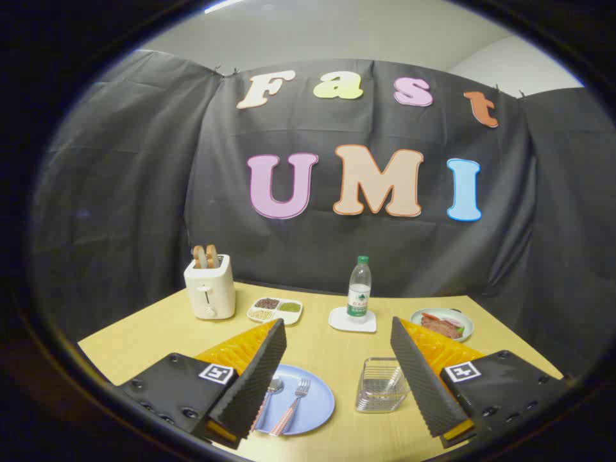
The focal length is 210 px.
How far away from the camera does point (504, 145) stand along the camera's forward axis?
0.582 metres

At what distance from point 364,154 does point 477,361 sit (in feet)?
2.686

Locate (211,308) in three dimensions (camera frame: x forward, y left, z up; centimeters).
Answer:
(49.9, 27.4, -23.7)

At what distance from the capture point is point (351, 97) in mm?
722

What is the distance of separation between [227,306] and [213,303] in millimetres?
42

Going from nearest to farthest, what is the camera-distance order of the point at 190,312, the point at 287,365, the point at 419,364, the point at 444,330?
the point at 419,364, the point at 287,365, the point at 444,330, the point at 190,312

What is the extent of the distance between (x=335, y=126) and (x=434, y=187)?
1.607 ft

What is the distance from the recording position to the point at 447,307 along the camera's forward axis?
54.8cm

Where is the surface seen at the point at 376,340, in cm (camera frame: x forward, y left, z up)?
(43.5, -15.9, -31.2)

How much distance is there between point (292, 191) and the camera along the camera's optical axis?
814mm

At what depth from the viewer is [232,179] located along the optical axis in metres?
0.851

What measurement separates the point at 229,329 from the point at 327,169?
70.6cm

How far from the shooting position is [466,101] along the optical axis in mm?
601

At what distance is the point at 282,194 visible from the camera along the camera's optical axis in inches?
32.47

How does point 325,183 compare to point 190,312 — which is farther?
point 325,183

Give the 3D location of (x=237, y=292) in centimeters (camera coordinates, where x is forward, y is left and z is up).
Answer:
(73.1, 27.1, -26.0)

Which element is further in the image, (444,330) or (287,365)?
(444,330)

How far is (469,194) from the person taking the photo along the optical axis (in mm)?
665

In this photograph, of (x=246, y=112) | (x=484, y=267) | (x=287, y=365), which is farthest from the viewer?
(x=246, y=112)

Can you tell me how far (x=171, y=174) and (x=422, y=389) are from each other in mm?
1111

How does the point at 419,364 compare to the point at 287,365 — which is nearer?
the point at 419,364

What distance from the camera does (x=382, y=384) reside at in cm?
25.2

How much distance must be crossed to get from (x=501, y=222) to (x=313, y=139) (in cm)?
90.2
